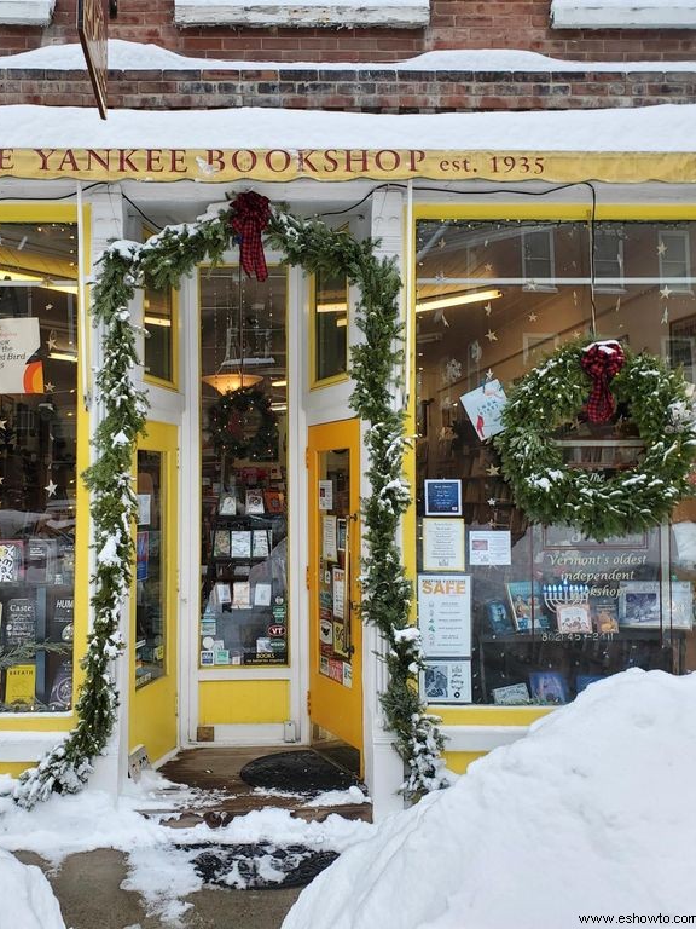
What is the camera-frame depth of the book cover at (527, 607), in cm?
516.0
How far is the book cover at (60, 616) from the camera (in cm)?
511.3
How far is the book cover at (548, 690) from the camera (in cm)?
513.3
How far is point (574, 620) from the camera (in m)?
5.156
